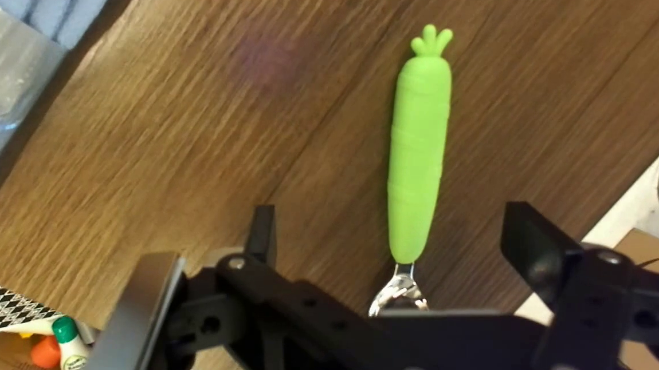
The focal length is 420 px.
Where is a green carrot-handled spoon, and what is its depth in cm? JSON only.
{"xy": [415, 168], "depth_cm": 16.9}
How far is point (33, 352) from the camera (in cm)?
79.3
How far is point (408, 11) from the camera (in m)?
0.160
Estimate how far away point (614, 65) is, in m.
0.181
